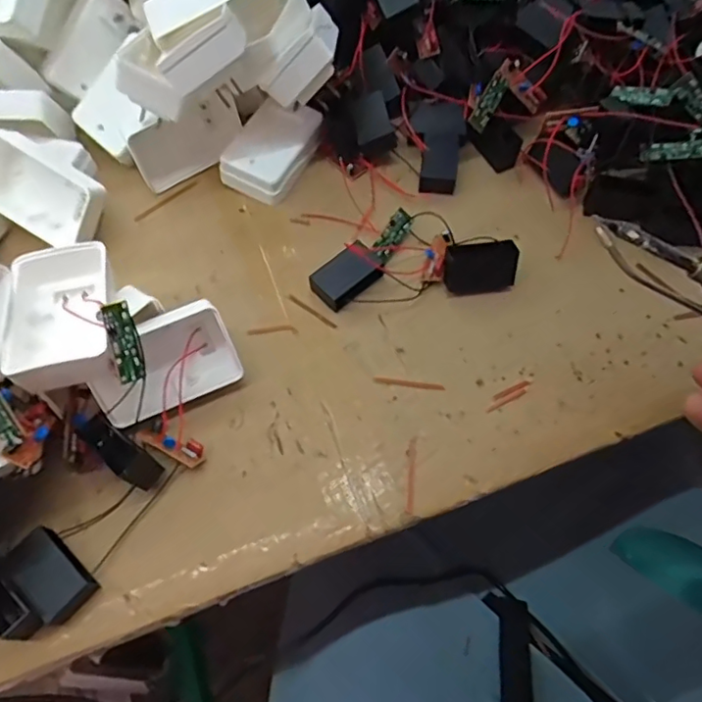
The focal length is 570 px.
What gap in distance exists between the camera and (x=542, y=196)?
0.45 m

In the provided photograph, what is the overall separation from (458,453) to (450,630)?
0.22m

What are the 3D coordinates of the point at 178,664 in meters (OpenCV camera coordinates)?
(-0.157, 0.286, 0.523)

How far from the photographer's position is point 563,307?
1.370ft

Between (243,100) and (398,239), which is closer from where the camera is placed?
(398,239)

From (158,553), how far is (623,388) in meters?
0.32

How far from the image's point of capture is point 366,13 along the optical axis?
1.539 ft

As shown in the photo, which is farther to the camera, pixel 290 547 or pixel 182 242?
pixel 182 242

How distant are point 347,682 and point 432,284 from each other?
12.48 inches

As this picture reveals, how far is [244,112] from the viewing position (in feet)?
1.62

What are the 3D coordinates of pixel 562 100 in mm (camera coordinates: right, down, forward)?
(186, -221, 506)

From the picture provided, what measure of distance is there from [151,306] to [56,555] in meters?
0.16

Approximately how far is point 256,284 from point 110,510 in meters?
0.18

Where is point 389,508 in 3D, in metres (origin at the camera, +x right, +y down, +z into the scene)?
(0.024, 0.098, 0.356)

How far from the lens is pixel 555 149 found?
1.411 feet

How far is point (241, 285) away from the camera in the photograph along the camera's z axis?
1.414 feet

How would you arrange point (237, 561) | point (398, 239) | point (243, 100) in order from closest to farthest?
point (237, 561) → point (398, 239) → point (243, 100)

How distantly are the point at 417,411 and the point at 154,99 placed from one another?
28.0 centimetres

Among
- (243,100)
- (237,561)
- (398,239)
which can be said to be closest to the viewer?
(237,561)

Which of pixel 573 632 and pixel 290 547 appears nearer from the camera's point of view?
pixel 290 547

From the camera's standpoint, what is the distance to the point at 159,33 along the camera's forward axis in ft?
1.28

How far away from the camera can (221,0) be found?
38.4 centimetres

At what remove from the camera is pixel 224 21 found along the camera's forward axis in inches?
14.28
